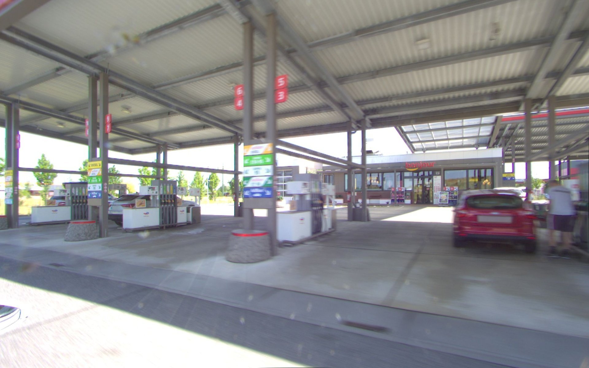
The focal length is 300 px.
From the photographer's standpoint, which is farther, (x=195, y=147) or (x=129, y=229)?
(x=195, y=147)

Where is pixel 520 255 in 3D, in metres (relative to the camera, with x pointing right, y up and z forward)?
(5.15, -1.44, 6.88)

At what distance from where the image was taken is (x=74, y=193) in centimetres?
1606

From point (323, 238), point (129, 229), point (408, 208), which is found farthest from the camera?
point (408, 208)

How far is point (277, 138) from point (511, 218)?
568 cm

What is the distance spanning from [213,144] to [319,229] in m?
13.1

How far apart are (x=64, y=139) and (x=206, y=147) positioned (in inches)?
371

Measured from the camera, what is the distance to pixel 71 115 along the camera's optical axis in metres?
15.9

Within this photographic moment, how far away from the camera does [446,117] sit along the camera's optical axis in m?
13.8

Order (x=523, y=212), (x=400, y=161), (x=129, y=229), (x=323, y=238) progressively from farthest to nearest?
1. (x=400, y=161)
2. (x=129, y=229)
3. (x=323, y=238)
4. (x=523, y=212)

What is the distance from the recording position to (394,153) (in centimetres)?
2751

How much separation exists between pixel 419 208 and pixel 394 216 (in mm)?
7118

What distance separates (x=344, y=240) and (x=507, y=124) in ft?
65.6

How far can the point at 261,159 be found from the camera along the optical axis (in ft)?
23.9

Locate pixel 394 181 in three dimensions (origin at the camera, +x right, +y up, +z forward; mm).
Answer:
(9180, 770, 27846)

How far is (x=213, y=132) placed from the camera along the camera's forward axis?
62.3ft

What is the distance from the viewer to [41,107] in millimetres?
14761

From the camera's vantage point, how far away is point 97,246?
8.69 meters

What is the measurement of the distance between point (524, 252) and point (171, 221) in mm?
12350

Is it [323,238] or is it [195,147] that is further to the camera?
[195,147]

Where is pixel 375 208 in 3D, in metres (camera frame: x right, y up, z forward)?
(6.48, -1.46, 24.19)

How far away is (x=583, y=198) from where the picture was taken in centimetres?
675

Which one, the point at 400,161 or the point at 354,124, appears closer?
the point at 354,124
